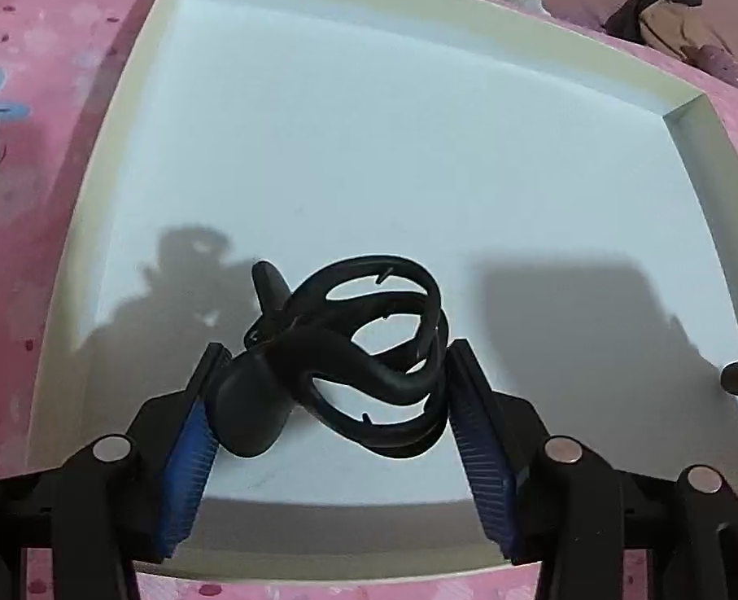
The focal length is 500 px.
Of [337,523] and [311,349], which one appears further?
[337,523]

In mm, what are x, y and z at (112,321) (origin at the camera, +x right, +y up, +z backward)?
(-77, -8, -139)

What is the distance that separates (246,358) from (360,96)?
5.77 inches

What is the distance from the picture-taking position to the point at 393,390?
88 mm

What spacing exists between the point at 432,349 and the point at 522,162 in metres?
0.151

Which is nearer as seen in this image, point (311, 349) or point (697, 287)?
point (311, 349)

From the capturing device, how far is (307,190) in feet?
0.586

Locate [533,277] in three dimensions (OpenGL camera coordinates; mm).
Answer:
(66, 8, -194)

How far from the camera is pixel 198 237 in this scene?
0.159 m

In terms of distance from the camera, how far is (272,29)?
205 mm

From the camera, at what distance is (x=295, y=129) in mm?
188

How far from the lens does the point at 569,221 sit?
8.38 inches

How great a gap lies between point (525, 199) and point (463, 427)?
0.452ft

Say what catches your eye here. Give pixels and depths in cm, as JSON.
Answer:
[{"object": "white tray", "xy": [417, 12], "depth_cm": 21.7}]

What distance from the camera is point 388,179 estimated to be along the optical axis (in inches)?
7.53

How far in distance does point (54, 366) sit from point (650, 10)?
1.066 metres

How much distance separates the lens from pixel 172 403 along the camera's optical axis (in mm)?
89
